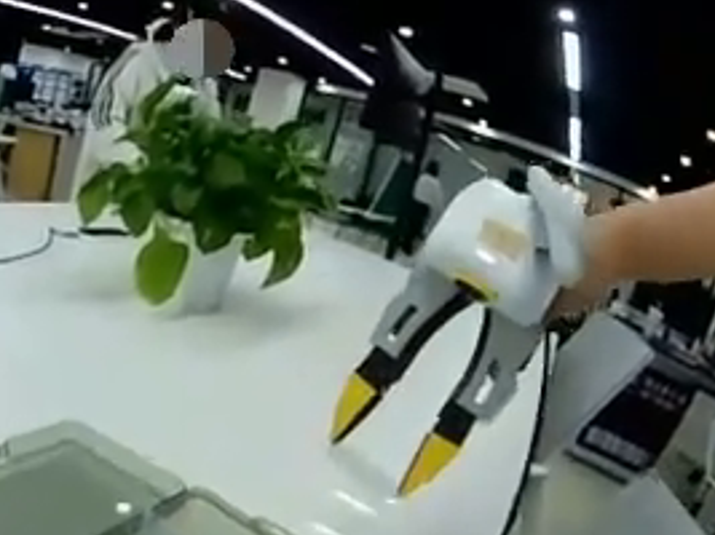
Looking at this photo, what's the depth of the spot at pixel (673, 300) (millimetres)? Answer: approximately 3130 mm
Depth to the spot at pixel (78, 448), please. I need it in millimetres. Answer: approximately 348 mm
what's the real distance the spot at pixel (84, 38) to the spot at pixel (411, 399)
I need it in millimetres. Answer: approximately 5882 mm
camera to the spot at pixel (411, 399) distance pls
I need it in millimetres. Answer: approximately 746 mm
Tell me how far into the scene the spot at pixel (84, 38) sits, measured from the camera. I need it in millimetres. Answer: approximately 5147 mm
